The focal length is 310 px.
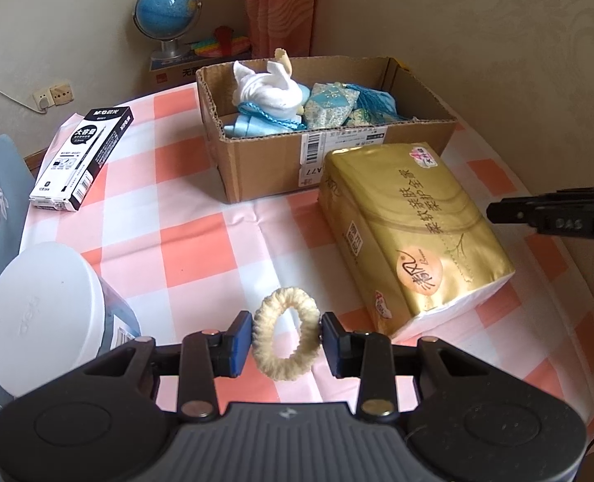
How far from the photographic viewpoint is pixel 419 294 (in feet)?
0.516

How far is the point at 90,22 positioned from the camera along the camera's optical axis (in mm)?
683

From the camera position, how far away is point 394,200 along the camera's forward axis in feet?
0.631

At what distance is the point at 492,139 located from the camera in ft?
1.147

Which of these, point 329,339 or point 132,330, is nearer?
point 329,339

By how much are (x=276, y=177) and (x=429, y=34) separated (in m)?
0.393

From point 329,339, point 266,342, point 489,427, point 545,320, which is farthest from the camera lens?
point 545,320

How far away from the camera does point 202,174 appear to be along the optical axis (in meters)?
0.277

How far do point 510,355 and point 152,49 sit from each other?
1.279m

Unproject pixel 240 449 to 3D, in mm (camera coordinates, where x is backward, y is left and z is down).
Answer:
(-47, 10, 39)

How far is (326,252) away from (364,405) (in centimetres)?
17.9

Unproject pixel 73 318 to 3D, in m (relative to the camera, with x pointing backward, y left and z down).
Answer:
(-0.124, 0.116, 0.040)

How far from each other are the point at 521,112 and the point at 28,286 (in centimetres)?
51.2

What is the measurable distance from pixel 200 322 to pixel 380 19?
60.6 cm

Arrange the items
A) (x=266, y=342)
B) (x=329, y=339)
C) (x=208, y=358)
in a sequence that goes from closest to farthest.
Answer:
1. (x=208, y=358)
2. (x=329, y=339)
3. (x=266, y=342)

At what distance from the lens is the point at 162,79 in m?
0.818

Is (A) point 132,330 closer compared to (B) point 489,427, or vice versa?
(B) point 489,427

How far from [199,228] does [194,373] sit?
184mm

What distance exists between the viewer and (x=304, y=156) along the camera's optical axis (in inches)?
9.20

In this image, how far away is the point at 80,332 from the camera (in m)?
0.121

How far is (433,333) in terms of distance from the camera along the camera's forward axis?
205 millimetres

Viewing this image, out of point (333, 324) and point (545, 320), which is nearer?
point (333, 324)

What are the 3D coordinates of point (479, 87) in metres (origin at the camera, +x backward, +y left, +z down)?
(-0.338, -0.260, -0.218)
